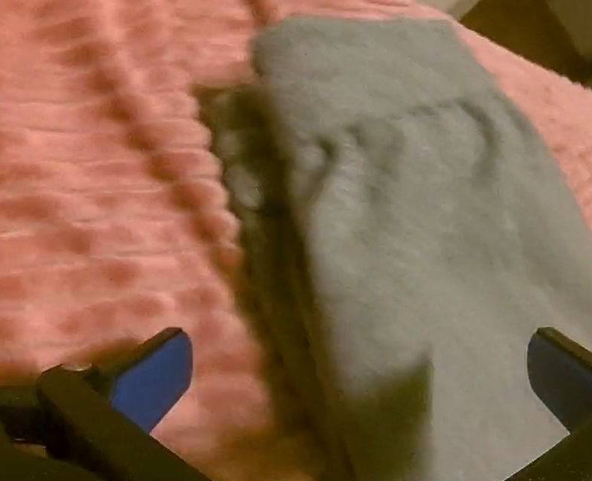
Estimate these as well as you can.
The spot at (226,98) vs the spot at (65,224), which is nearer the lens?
The spot at (65,224) is in front.
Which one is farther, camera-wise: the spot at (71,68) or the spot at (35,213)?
the spot at (71,68)
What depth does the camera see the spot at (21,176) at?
The depth is 17.7 centimetres.
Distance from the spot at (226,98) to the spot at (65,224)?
Just about 8.9 centimetres.
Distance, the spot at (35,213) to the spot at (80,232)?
Just about 1.7 centimetres.
